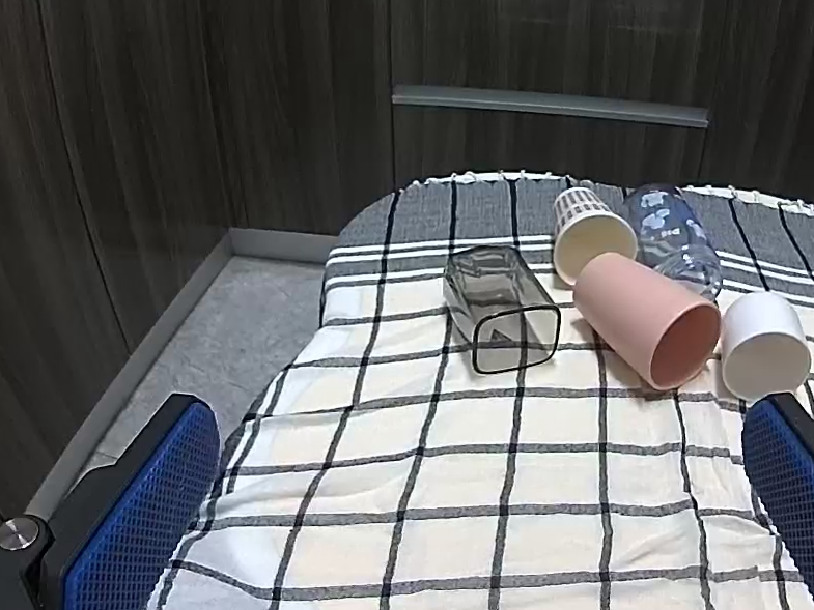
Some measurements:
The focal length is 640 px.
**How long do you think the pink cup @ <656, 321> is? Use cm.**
11.6

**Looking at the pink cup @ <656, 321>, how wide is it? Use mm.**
66

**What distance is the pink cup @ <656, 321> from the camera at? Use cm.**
41.4

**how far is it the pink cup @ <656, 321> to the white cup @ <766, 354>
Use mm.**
86

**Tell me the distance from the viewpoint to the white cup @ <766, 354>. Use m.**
0.408

